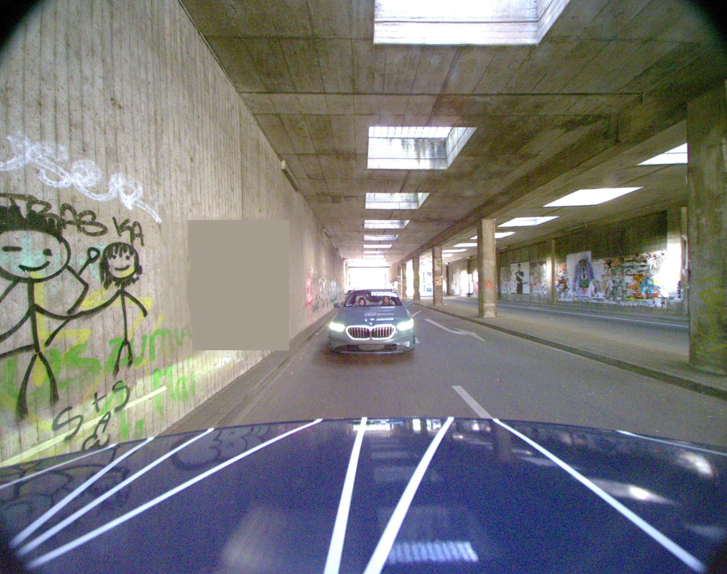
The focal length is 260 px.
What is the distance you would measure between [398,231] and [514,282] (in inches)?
537

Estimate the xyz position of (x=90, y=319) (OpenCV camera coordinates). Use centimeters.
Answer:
(-216, 23, 201)

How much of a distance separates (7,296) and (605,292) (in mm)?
19821

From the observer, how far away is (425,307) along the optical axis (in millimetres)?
17727

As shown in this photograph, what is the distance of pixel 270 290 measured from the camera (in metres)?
5.94

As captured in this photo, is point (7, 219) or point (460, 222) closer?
point (7, 219)

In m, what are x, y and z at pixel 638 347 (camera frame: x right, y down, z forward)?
(6.63, 1.39, 6.19)

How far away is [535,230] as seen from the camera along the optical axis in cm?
1578

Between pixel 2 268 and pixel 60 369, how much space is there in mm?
738

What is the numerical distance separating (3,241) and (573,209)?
15.4 meters

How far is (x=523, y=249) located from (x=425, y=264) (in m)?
20.6

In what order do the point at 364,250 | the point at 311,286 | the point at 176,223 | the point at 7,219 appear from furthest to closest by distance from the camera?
the point at 364,250 > the point at 311,286 > the point at 176,223 > the point at 7,219

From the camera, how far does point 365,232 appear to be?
15.3 m

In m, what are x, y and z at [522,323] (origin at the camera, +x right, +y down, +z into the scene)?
(6.44, 1.35, 10.46)

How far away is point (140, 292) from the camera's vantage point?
2.47m

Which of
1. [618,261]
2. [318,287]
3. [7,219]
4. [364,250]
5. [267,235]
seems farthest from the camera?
[364,250]

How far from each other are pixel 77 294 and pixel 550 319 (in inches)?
549

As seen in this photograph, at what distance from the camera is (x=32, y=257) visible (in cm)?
164

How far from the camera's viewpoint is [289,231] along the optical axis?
749 centimetres

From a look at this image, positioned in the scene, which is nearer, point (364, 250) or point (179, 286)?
point (179, 286)

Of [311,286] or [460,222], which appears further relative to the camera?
[460,222]

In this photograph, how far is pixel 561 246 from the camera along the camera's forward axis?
56.0 feet

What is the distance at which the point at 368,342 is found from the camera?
4.92 metres
